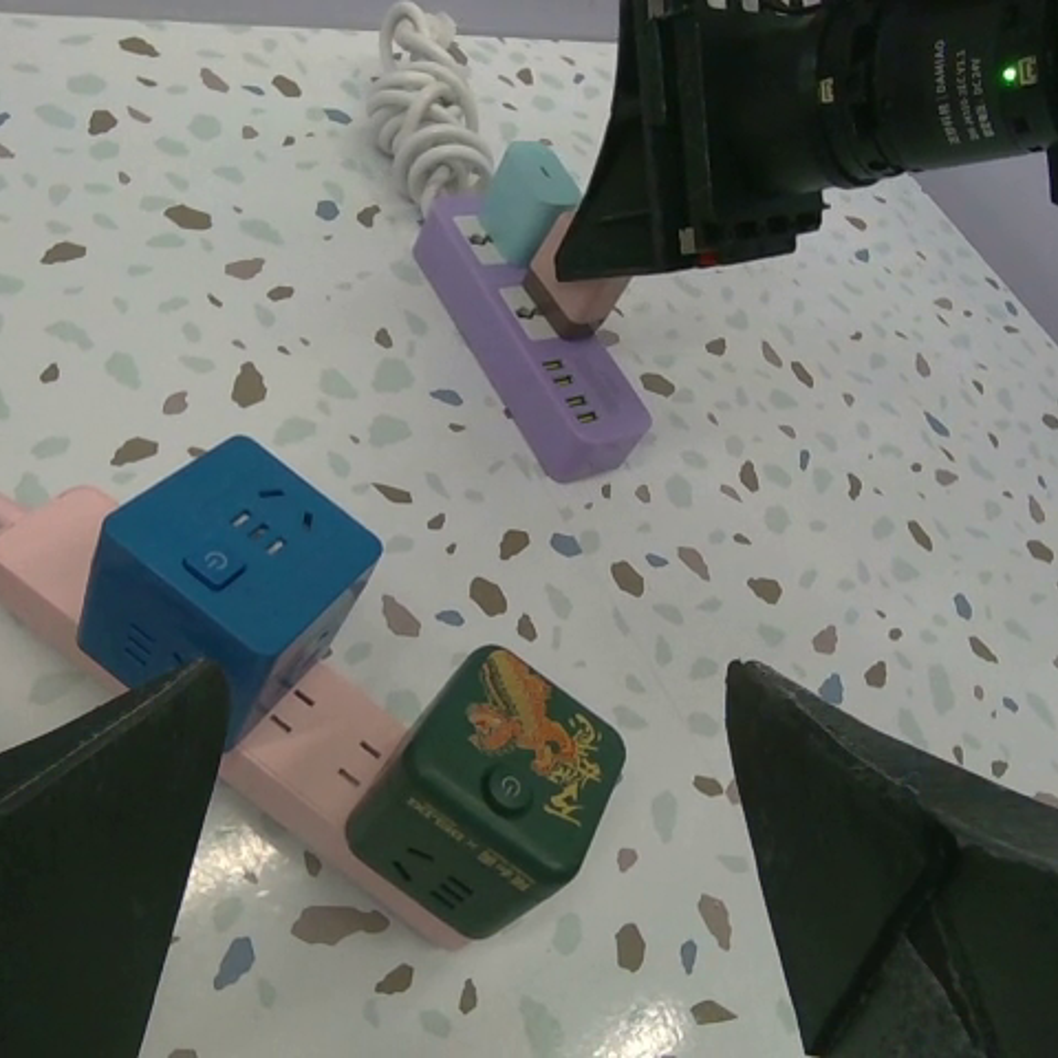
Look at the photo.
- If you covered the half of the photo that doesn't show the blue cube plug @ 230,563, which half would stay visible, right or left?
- Left
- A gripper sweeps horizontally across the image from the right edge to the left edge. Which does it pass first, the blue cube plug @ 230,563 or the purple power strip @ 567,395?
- The purple power strip
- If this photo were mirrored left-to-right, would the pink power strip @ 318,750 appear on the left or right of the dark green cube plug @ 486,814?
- Right
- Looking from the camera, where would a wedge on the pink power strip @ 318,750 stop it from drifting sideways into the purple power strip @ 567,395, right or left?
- Right
